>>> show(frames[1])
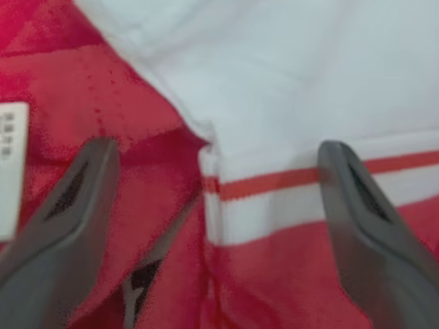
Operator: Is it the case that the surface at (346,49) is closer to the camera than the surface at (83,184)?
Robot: nope
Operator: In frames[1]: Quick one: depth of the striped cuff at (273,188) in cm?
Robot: Around 10.5 centimetres.
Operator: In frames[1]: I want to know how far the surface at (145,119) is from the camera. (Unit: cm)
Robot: 10.5 centimetres.
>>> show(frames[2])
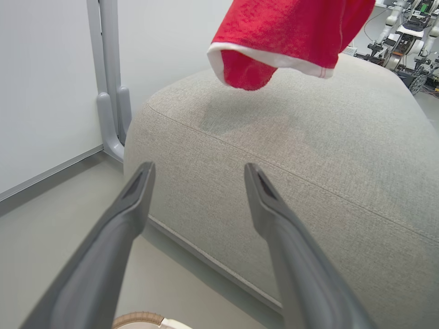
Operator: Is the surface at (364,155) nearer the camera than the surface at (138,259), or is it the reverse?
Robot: Pretty sure it's the surface at (364,155).
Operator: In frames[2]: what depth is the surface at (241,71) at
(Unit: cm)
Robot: 29.8 centimetres.
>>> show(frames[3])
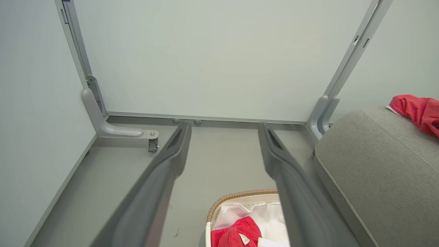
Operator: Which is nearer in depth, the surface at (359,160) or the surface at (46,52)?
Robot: The surface at (46,52).
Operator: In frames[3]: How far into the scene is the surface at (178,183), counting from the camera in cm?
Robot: Estimated at 57.7 centimetres.
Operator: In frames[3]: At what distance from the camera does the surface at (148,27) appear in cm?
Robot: Roughly 52.5 centimetres from the viewpoint.
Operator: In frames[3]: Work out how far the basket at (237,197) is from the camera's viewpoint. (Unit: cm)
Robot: Close to 41.3 centimetres.
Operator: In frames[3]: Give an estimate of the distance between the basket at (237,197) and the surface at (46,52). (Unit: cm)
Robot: 55.4 centimetres
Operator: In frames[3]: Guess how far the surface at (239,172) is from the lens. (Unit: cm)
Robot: 65.0 centimetres, roughly.
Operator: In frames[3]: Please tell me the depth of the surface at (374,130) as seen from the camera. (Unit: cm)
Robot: It's roughly 44.6 centimetres from the lens.
